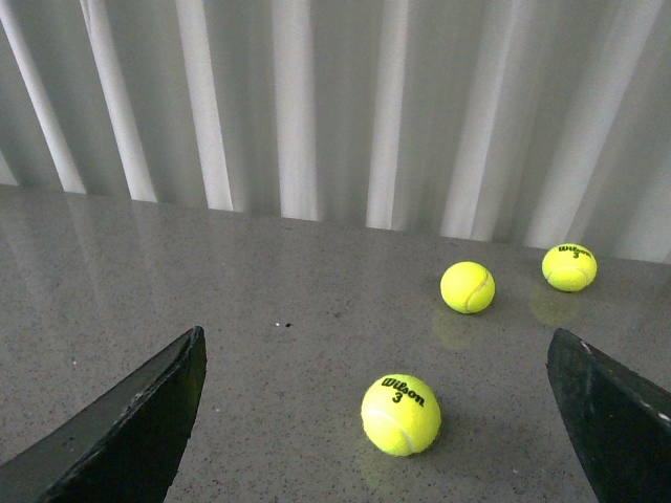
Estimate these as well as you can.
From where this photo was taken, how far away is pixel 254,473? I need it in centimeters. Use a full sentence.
The range from the camera to pixel 254,473 is 34.8 cm.
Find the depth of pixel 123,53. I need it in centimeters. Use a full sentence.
Pixel 123,53 lies at roughly 66.2 cm from the camera.
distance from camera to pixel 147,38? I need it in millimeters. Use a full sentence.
Pixel 147,38 sits 645 mm from the camera.
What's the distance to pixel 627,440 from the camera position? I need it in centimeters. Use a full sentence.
The camera sees pixel 627,440 at a depth of 7.6 cm.
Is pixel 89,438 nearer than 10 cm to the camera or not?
Yes
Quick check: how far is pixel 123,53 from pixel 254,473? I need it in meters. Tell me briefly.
Straight-line distance, pixel 123,53 to pixel 254,473: 0.654 m.
